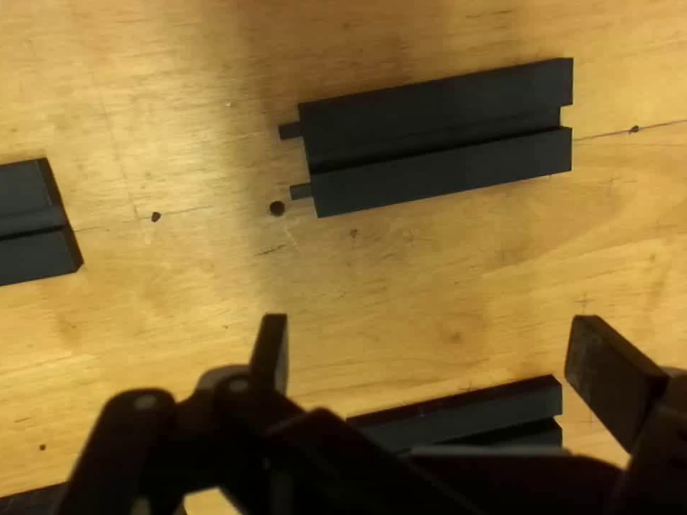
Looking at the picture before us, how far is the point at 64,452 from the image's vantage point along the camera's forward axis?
1.136ft

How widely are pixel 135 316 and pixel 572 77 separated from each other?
29.4cm

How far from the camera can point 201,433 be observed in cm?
11.0

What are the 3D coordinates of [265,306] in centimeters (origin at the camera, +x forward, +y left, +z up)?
(33.1, 5.0, -3.1)

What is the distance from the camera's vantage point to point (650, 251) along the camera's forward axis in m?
0.358

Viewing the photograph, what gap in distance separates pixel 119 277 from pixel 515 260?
24.9 centimetres

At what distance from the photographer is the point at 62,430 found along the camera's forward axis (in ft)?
1.118

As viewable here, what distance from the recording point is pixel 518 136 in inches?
12.10

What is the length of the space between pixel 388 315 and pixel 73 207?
20.1cm

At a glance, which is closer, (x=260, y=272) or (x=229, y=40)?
(x=229, y=40)

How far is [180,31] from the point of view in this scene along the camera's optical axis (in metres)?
0.272

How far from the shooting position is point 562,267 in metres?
0.353

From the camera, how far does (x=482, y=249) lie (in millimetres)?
340

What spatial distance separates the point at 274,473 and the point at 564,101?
284 mm

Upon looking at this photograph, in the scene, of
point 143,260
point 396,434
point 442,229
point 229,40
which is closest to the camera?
point 229,40

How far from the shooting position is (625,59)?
31.0cm

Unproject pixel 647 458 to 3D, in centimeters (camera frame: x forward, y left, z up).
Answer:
(8.5, -4.8, -3.2)

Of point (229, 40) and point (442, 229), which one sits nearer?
point (229, 40)

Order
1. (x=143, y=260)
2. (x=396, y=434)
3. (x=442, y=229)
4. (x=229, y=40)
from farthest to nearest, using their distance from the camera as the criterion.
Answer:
(x=396, y=434), (x=442, y=229), (x=143, y=260), (x=229, y=40)

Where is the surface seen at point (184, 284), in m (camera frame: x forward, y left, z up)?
(0.319, 0.097, -0.016)

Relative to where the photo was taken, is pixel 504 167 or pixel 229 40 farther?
pixel 504 167

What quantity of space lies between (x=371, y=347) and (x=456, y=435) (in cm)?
9.2

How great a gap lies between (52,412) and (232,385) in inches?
11.28
